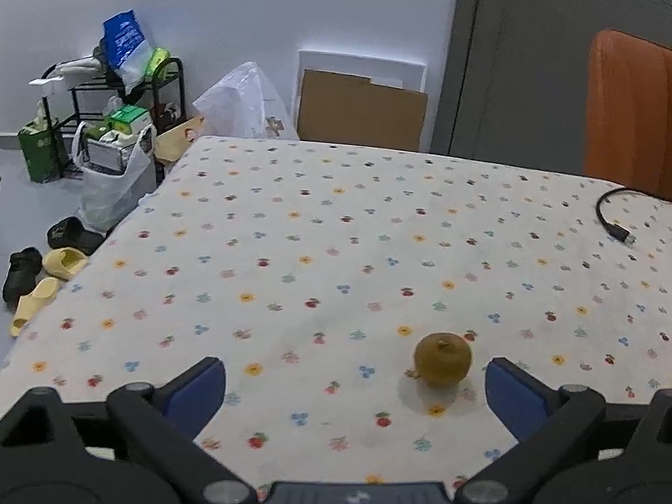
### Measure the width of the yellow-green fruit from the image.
0.029 m

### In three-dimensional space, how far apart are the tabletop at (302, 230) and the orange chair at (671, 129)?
0.589 m

